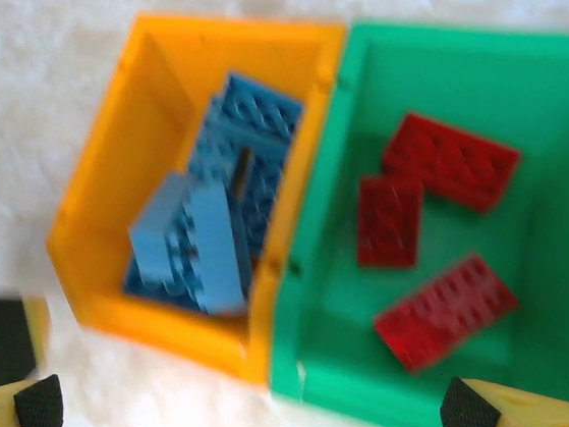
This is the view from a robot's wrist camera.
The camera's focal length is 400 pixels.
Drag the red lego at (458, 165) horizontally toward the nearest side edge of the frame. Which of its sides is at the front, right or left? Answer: Right.
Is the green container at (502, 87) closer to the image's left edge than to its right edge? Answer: No.
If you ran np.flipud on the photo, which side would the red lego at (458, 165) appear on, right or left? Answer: Right.
